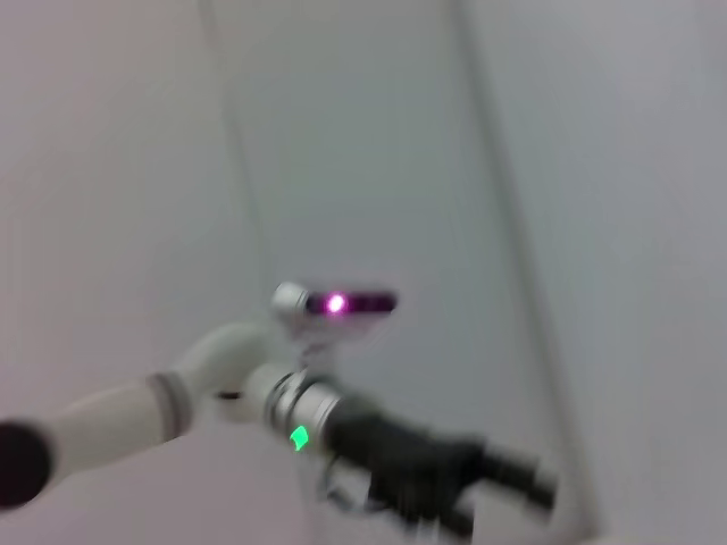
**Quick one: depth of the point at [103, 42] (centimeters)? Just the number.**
90

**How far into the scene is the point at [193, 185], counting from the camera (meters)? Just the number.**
0.90

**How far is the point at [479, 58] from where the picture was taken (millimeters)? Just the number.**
937

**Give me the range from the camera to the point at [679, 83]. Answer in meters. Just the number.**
0.61

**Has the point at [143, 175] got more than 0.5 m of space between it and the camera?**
Yes

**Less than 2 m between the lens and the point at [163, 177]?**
Yes

